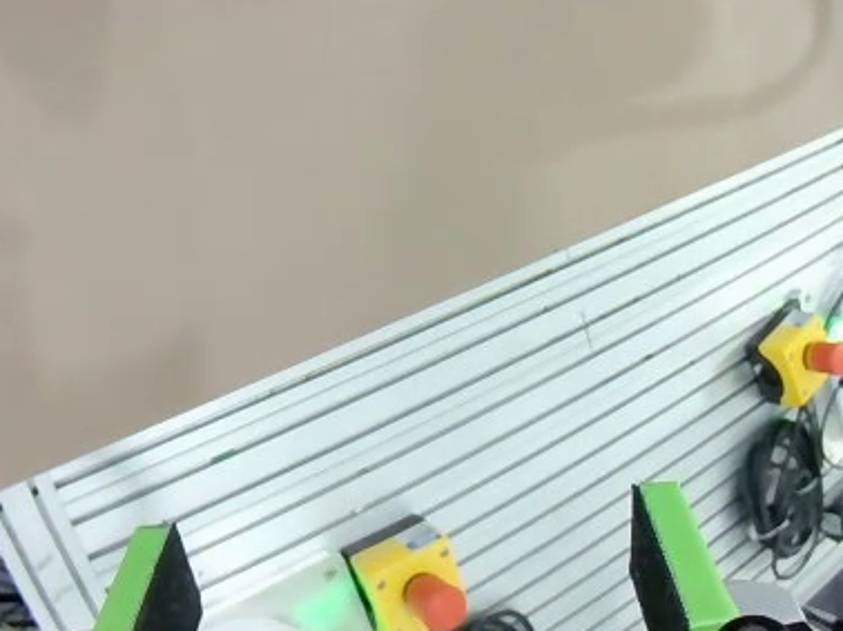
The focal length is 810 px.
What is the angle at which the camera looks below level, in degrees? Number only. 62
